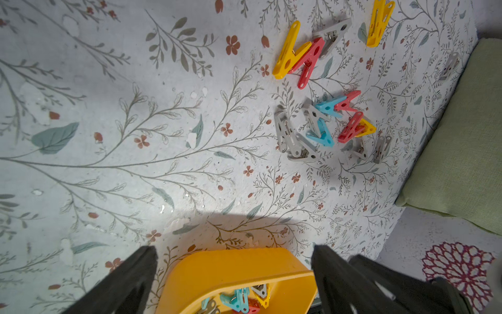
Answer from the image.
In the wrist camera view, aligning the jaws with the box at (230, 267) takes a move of 1.0 cm left and 12.3 cm down.
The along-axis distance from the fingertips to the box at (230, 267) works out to 7.1 cm.
